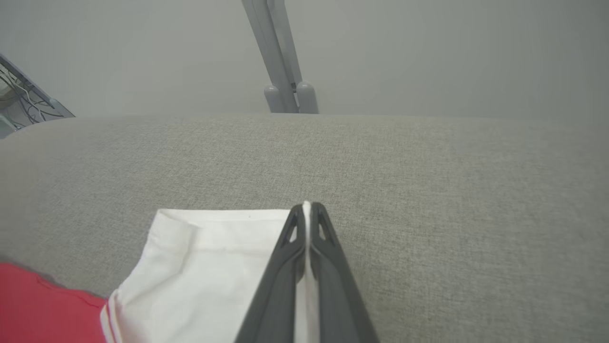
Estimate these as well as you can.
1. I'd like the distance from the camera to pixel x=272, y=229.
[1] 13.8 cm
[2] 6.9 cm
[1]
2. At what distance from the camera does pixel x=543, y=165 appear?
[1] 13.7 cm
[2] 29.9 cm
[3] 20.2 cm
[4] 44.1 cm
[1]
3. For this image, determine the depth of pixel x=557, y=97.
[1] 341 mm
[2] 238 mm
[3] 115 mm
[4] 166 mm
[1]
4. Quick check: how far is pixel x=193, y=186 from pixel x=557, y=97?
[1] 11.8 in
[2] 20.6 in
[2]
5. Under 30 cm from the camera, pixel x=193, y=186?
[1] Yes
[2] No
[1]
